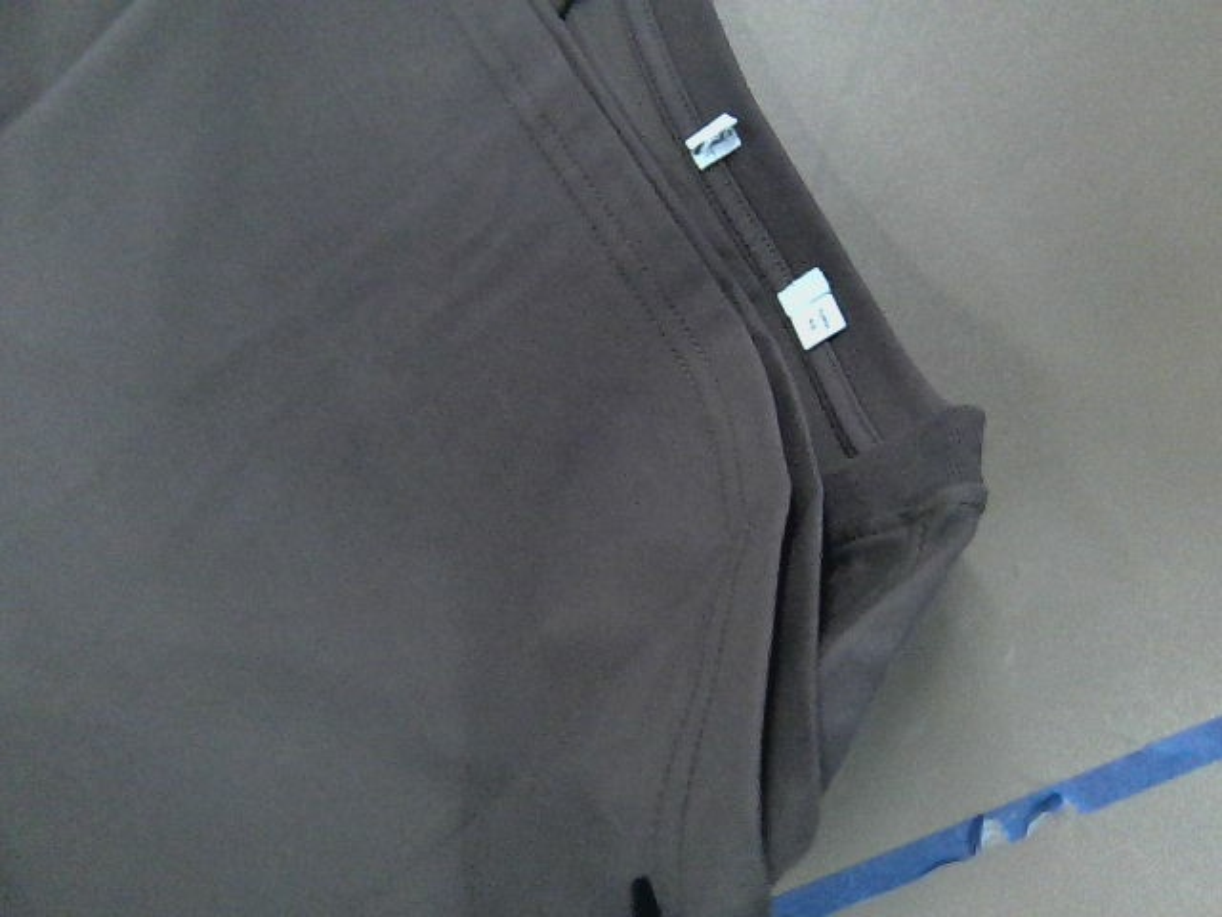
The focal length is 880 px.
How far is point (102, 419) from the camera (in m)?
0.29
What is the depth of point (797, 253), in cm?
23.1
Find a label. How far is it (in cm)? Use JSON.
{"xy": [808, 300], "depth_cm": 22.9}
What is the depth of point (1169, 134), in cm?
21.5
